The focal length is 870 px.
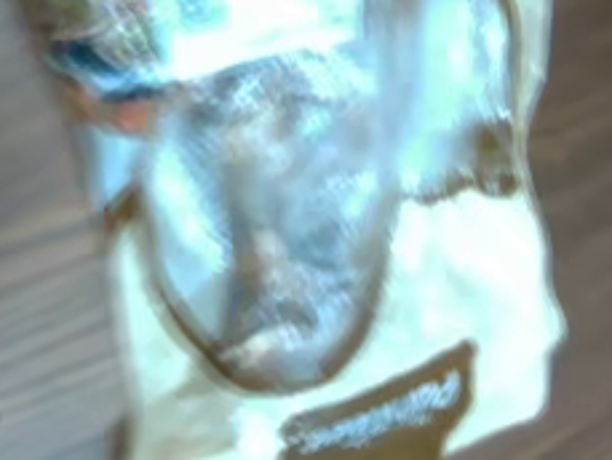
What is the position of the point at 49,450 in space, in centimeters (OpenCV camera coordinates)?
(-7.6, 6.5, 24.7)

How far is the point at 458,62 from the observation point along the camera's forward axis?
248 mm

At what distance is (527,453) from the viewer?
13.64 inches

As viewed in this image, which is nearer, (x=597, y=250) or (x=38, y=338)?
(x=38, y=338)

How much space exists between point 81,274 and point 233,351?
1.88 inches

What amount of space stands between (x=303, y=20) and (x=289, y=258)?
0.06 metres

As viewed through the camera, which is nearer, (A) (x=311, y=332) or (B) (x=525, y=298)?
(A) (x=311, y=332)

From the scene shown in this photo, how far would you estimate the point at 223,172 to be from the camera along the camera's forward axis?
228mm

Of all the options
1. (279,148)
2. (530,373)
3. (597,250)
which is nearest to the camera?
(279,148)

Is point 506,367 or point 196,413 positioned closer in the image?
point 196,413

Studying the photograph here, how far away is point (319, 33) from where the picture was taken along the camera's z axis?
22.0cm

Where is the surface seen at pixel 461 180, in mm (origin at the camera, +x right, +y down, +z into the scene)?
(42, -14, 259)

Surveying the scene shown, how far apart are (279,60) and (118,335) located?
91 millimetres

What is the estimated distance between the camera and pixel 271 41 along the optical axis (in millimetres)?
212

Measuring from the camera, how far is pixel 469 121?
0.25 metres

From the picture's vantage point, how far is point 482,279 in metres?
0.27

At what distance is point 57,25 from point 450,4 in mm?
106

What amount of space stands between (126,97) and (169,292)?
58 mm

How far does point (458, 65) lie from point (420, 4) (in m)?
0.02

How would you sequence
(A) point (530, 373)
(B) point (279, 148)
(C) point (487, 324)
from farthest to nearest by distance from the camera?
(A) point (530, 373)
(C) point (487, 324)
(B) point (279, 148)

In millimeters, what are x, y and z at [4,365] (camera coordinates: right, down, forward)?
(-84, 38, 233)

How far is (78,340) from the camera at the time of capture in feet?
0.79

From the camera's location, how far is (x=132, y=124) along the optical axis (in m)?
0.22
